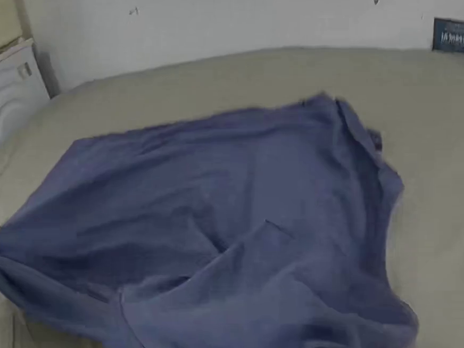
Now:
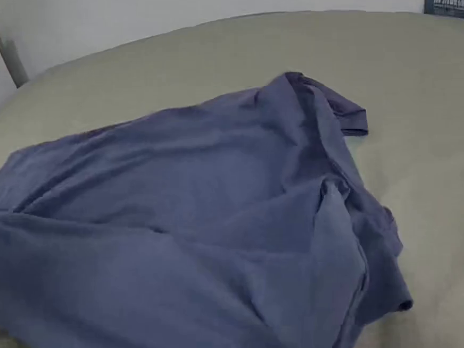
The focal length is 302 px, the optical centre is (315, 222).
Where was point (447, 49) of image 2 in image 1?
[452, 82]
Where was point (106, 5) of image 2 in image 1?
[142, 29]
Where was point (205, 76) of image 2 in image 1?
[246, 100]
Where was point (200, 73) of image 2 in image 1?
[241, 97]
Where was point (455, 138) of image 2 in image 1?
[455, 153]
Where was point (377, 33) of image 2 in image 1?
[391, 68]
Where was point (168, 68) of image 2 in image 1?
[210, 91]
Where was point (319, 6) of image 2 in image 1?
[338, 42]
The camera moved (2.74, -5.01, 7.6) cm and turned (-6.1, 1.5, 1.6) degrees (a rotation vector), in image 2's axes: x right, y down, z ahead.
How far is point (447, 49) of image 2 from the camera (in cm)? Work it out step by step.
In image 1: (452, 82)
Lens distortion: too large to triangulate
Depth by eye ≈ 50.0 cm
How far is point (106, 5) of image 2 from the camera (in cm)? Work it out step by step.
In image 1: (142, 29)
Lens distortion: too large to triangulate
Depth by eye ≈ 75.7 cm
